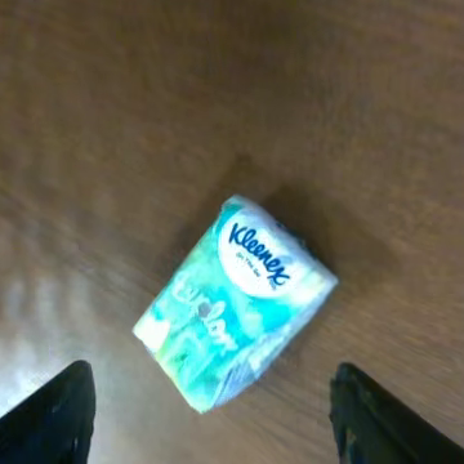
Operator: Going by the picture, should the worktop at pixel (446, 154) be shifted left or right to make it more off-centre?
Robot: right
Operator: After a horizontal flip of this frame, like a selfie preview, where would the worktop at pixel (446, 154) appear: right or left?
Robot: left
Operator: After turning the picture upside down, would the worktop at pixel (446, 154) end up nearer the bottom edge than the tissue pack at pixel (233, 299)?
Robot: yes
